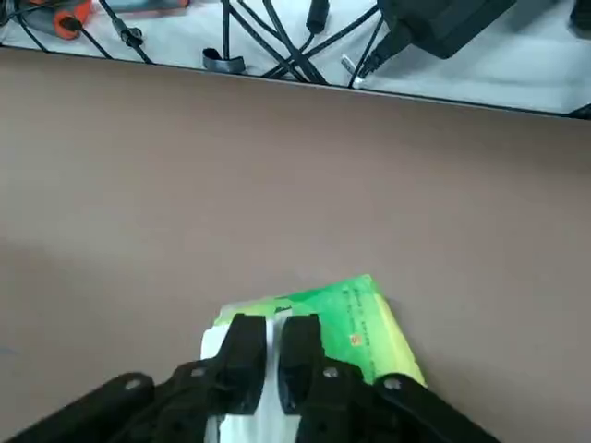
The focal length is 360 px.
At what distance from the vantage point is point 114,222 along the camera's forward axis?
0.309m

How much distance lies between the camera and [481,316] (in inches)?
8.51

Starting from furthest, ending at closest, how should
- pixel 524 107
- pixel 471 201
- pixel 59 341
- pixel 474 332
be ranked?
pixel 59 341 > pixel 524 107 > pixel 471 201 > pixel 474 332

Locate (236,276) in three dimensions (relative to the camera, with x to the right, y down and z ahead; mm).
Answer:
(-45, 38, 264)

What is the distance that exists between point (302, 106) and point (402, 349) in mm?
208

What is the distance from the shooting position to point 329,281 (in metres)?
0.246

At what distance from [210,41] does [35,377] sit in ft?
1.114

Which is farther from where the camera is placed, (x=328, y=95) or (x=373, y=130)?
(x=328, y=95)

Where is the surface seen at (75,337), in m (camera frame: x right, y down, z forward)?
(-0.177, 0.089, 0.280)

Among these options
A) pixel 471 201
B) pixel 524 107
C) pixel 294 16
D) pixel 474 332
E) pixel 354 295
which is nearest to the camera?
pixel 354 295

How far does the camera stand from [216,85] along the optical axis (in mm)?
333

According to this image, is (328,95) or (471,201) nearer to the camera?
(471,201)

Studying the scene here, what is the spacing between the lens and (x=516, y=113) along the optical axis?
0.253 metres

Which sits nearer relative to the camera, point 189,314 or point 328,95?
point 189,314

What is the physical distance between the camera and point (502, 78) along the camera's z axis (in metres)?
0.273

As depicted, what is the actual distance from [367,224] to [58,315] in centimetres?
26.0

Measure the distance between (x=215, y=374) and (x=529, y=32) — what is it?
33.4 cm

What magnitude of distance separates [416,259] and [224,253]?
0.455ft

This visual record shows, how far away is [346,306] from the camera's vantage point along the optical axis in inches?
7.11

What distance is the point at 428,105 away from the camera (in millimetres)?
272

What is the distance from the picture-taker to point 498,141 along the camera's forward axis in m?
0.249

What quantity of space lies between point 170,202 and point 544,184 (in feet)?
0.914

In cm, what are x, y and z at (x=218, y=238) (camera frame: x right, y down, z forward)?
(-6.2, 1.0, 27.8)
